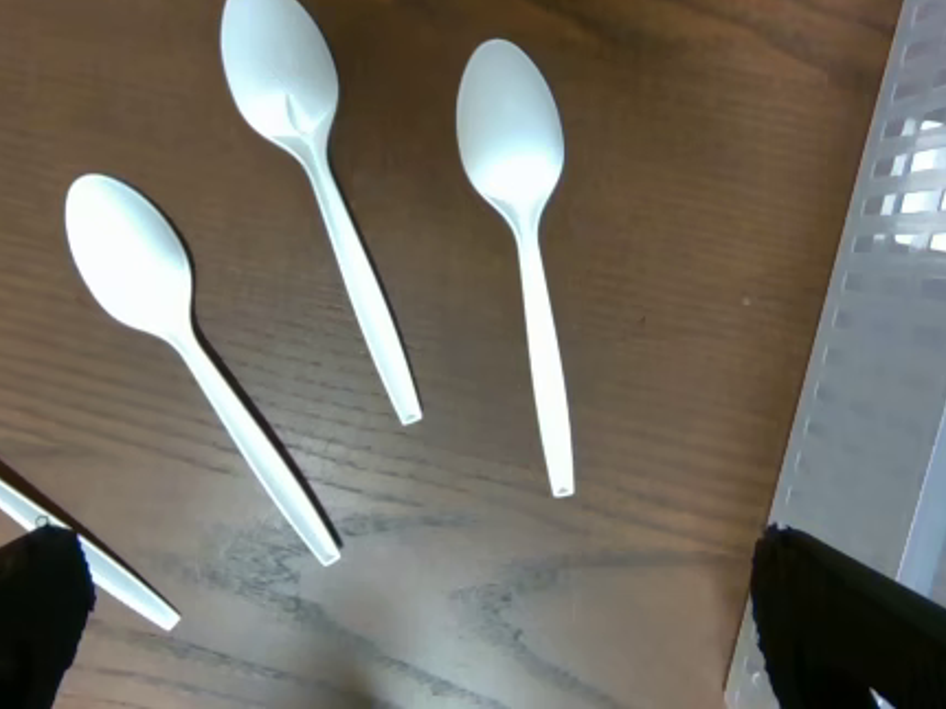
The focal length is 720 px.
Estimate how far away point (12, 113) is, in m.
0.254
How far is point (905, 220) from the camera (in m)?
0.228
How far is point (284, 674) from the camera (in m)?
0.280
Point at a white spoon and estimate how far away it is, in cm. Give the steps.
Position in the image: (505, 108)
Endpoints: (493, 40), (569, 494)
Apparent size = √((569 - 493)² + (494 - 40)²) = 460 px
True size ≈ 17.0 cm
Distance = focal length · true size / apparent size = 720 · 17.0 / 460 = 26.6 cm
